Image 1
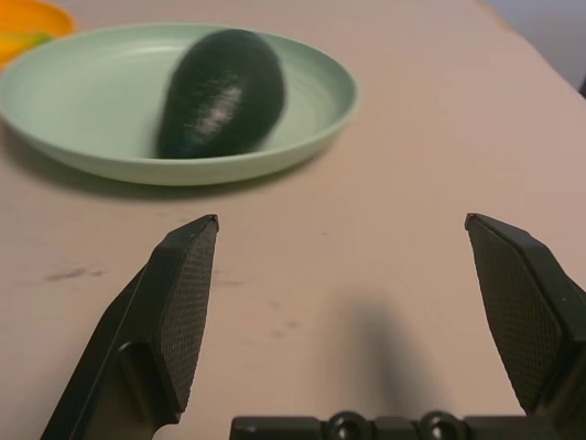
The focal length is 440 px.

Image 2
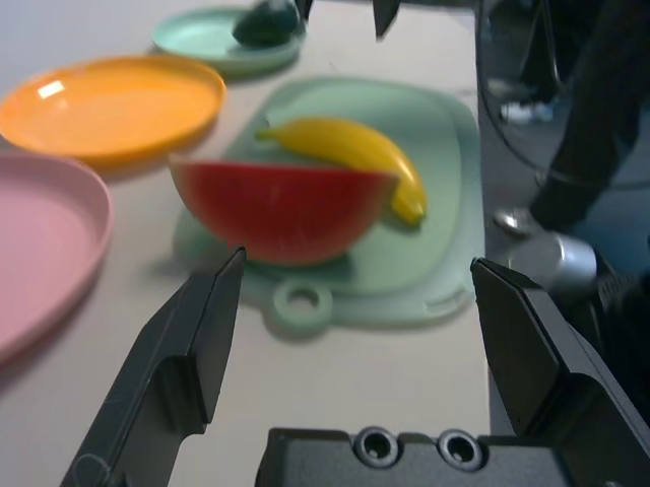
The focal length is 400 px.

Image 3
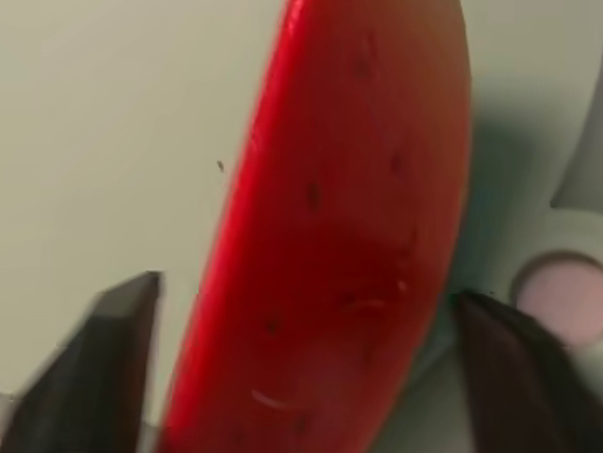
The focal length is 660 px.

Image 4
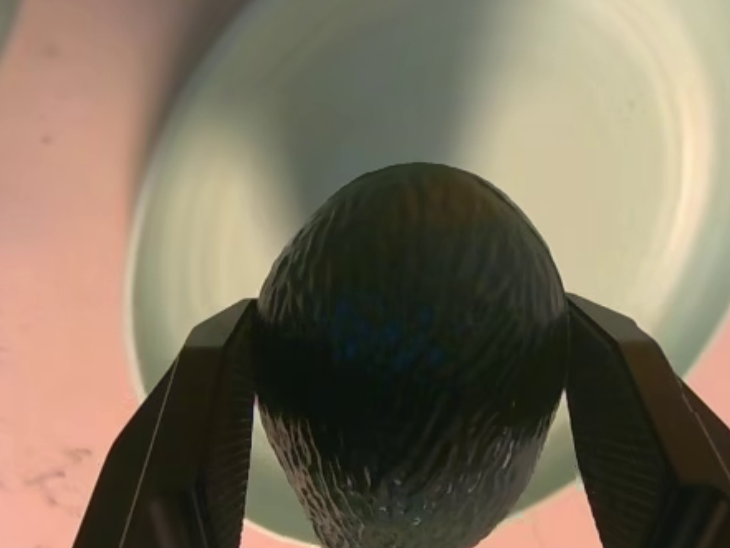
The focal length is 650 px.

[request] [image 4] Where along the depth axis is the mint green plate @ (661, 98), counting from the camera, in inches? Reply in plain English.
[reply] Along the camera's viewing axis, the mint green plate @ (661, 98) is 7.5 in out.
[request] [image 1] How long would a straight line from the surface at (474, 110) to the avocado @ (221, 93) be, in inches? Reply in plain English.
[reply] The vector from the surface at (474, 110) to the avocado @ (221, 93) has a length of 8.2 in.
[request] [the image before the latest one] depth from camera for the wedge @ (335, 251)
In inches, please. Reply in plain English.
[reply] The estimated depth of the wedge @ (335, 251) from the camera is 3.9 in.
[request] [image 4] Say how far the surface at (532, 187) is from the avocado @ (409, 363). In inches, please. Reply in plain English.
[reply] The surface at (532, 187) and the avocado @ (409, 363) sit about 4.5 in from each other.
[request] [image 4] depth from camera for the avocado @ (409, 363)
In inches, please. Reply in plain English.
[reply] The distance from the camera to the avocado @ (409, 363) is 3.9 in.
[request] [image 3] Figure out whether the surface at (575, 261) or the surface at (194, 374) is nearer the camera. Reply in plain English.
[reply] Of the surface at (194, 374) and the surface at (575, 261), the camera is closer to the surface at (194, 374).
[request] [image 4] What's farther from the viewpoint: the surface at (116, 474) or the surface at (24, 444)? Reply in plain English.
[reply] Between the surface at (116, 474) and the surface at (24, 444), the greater distance from the camera belongs to the surface at (24, 444).
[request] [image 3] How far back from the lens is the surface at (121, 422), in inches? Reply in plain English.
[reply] The surface at (121, 422) appears at a camera distance of 3.4 in.
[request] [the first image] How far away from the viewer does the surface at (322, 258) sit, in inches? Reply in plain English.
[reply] The surface at (322, 258) is at a depth of 7.6 in.
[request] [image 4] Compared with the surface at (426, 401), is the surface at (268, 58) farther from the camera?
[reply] Yep
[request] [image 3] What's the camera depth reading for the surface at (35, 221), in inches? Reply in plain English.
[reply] Measured from the camera, the surface at (35, 221) is 7.0 in away.
